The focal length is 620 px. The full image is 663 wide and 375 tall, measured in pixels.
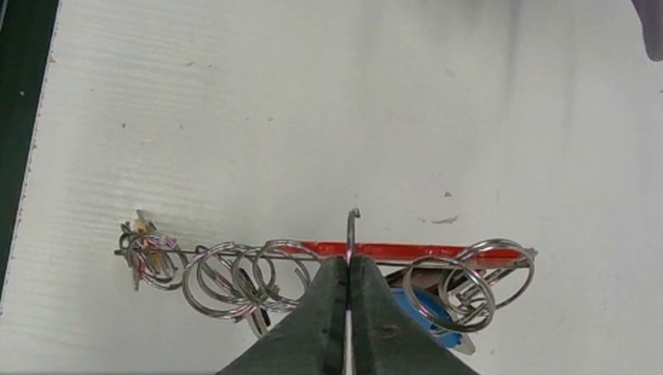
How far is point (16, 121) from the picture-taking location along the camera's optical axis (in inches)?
12.27

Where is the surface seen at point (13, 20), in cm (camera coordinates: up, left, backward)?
(8.5, 16.1, -31.8)

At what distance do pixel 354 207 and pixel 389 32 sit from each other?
11.3 centimetres

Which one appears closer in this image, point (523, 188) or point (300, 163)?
point (300, 163)

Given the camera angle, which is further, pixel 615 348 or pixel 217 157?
pixel 615 348

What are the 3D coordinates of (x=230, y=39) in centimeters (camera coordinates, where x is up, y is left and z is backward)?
(8.3, 5.6, -34.9)

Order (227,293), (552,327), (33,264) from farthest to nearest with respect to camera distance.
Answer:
1. (552,327)
2. (227,293)
3. (33,264)

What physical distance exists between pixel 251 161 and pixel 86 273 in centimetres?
10.2

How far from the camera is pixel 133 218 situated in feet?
1.051

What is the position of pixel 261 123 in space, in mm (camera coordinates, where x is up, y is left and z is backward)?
(36, 39, -348)

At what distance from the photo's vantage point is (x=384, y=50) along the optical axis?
0.379 m

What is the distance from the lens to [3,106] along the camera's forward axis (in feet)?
1.020

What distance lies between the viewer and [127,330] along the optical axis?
31.2cm

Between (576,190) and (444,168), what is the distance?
0.102 m

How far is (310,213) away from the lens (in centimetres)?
34.9

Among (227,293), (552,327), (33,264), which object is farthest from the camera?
(552,327)

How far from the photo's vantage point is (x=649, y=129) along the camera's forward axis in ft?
1.443

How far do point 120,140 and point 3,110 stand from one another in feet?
0.186

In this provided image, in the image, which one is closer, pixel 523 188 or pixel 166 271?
pixel 166 271

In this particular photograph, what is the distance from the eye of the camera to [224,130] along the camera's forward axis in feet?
1.119

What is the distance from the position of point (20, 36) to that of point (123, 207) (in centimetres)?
10.1

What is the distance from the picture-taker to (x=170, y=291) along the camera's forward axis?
321 mm

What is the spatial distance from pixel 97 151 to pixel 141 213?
1.50 inches
